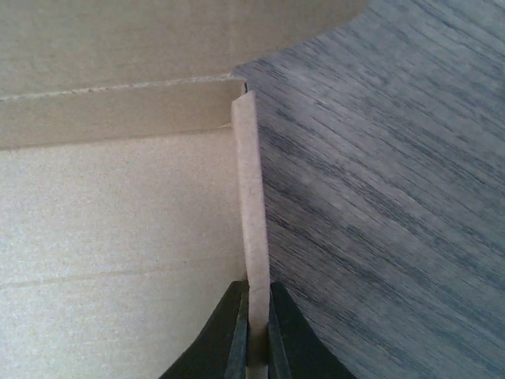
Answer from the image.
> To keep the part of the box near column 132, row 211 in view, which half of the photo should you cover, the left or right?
right
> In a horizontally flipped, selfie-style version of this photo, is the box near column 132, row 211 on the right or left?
right
